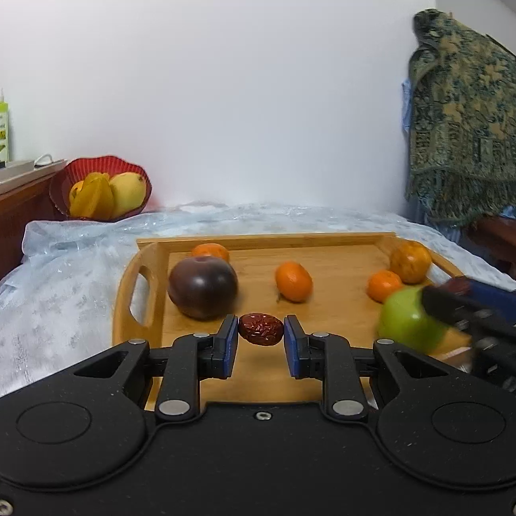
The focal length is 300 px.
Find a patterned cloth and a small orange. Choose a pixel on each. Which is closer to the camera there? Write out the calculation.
Patterned cloth: pixel (470, 92), depth ≈ 61.6 cm
Small orange: pixel (294, 282), depth ≈ 26.8 cm
Compare the depths: 26.8 < 61.6
Answer: small orange
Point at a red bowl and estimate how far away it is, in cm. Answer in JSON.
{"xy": [113, 165], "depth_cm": 57.4}
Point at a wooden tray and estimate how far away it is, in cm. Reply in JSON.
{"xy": [340, 262], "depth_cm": 36.5}
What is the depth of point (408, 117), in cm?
69.1
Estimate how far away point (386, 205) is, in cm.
81.2
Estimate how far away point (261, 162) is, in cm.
70.3
